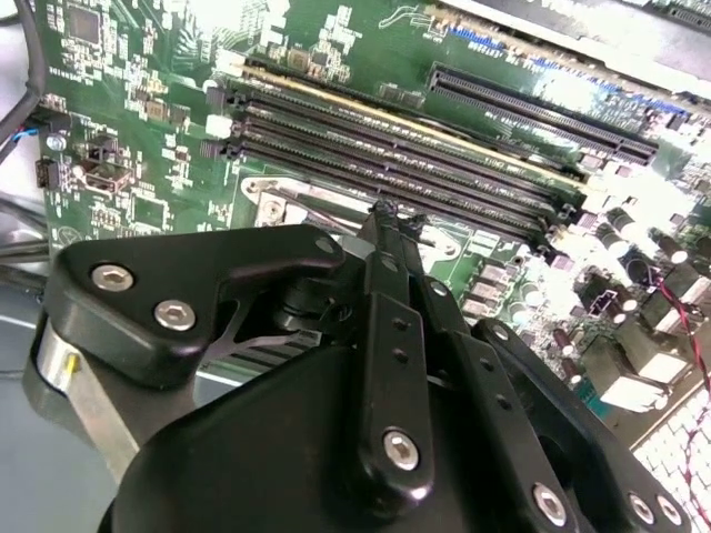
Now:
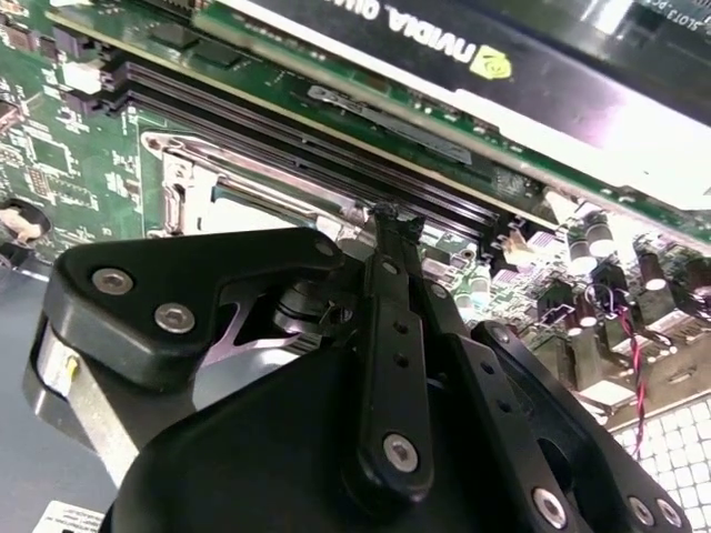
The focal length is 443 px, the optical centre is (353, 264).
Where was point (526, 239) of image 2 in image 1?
[573, 223]
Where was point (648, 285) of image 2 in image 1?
[673, 259]
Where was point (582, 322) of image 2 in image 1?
[625, 307]
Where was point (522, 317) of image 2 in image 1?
[568, 318]
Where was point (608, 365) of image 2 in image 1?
[655, 346]
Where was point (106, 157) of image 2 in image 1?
[201, 208]
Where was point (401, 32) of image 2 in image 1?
[547, 6]
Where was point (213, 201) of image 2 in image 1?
hidden
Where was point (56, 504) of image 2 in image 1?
out of view
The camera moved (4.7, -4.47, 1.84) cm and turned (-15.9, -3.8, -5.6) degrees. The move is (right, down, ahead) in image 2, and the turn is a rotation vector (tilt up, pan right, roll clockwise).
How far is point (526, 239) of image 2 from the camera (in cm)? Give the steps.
In image 1: (573, 223)
Lens distortion: small
Without the rotation = (573, 223) rotated by (15.9, 3.8, 5.6) degrees = (636, 115)
Parallax in y = 115 - 239 = -124 px
Pixels from centre = 115 - 264 = -149 px
Depth = (focal length * move down - pixels from centre * move ahead) / parallax = (443 * (-4.47) - (-149) * 1.84) / (-124) = (-1980.21 - (-274.16)) / (-124) = -1706.05 / (-124) = 13.8 cm
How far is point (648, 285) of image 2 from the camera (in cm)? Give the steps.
In image 1: (673, 259)
Lens distortion: small
Without the rotation = (673, 259) rotated by (15.9, 3.8, 5.6) degrees = (737, 165)
Parallax in y = 165 - 285 = -120 px
Pixels from centre = 165 - 264 = -99 px
Depth = (focal length * move down - pixels from centre * move ahead) / parallax = (443 * (-4.47) - (-99) * 1.84) / (-120) = (-1980.21 - (-182.16)) / (-120) = -1798.05 / (-120) = 15.0 cm
